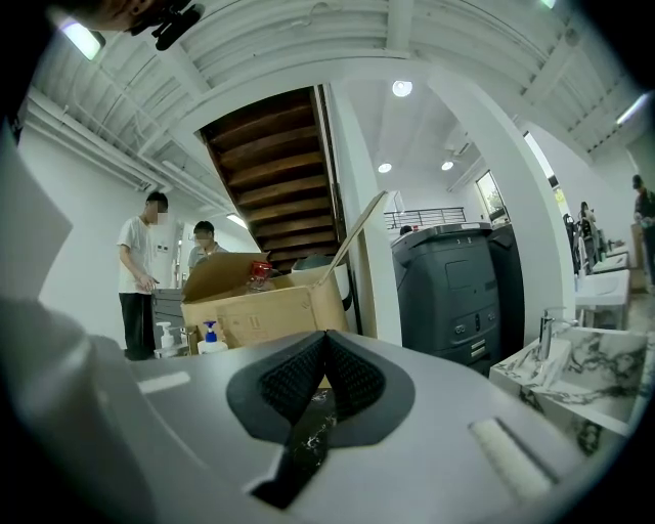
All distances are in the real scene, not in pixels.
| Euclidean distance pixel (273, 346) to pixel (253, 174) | 6 feet |
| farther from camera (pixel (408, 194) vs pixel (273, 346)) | pixel (408, 194) |
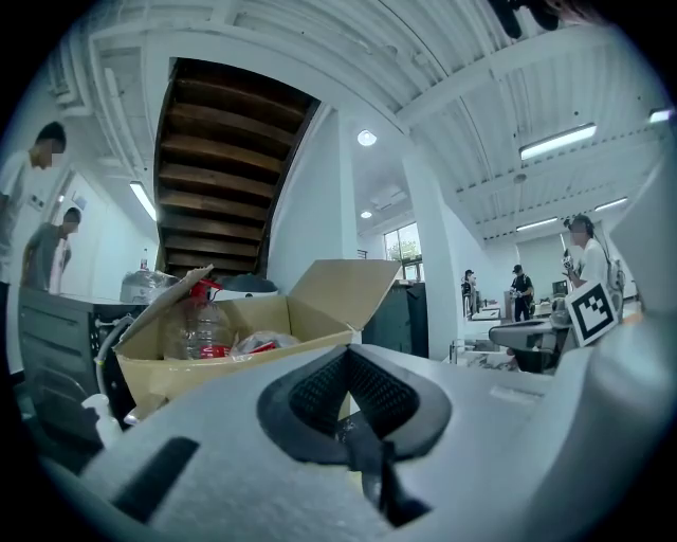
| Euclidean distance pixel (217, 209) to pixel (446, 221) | 7 feet |
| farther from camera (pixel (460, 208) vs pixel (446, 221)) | pixel (460, 208) |
